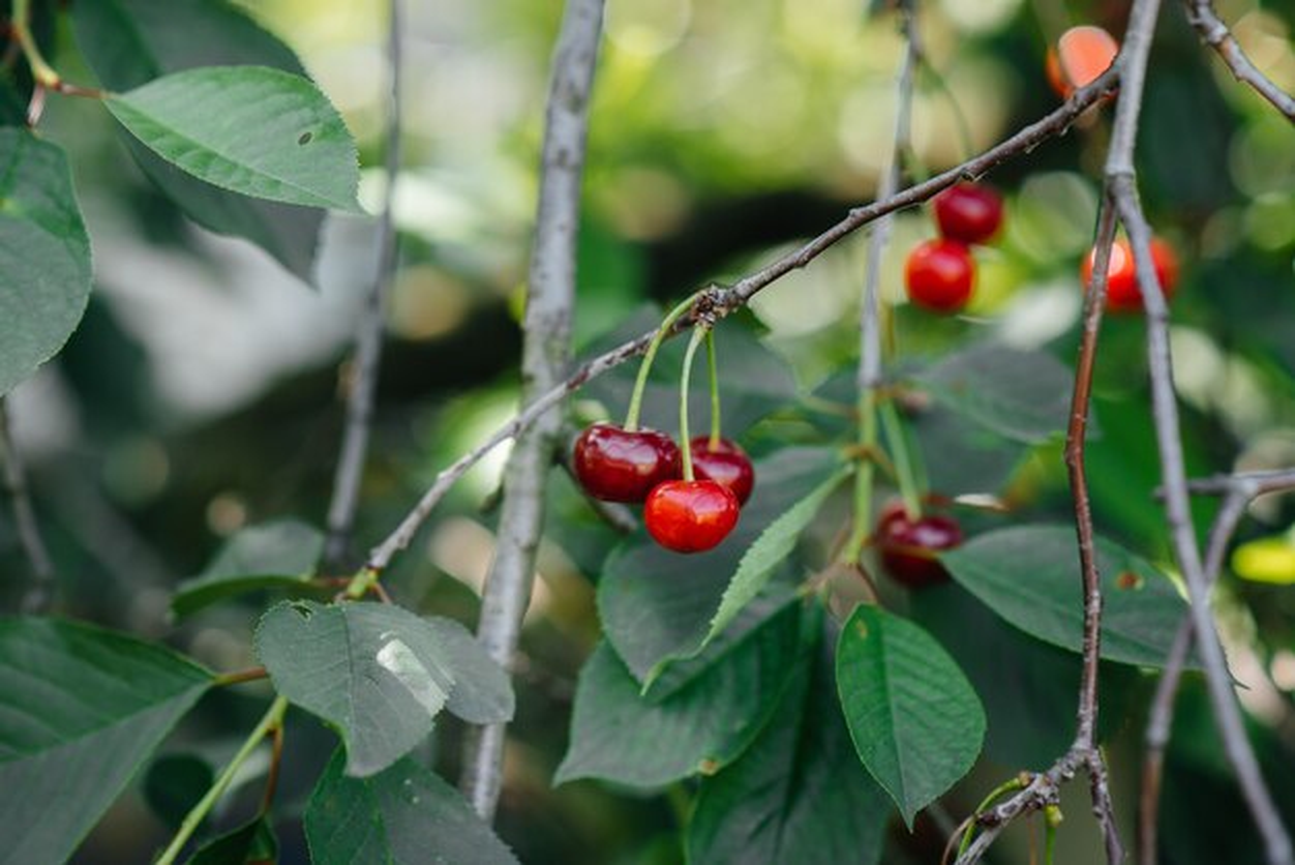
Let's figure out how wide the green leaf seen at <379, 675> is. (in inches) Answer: 1.2 inches
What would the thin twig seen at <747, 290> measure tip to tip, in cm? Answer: 16.3 centimetres
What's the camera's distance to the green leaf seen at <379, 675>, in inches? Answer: 14.4 inches
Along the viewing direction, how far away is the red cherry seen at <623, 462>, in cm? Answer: 41.0 centimetres
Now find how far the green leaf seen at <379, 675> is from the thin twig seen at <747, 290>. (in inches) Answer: 3.8 inches
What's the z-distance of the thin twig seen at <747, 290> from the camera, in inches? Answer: 14.9 inches
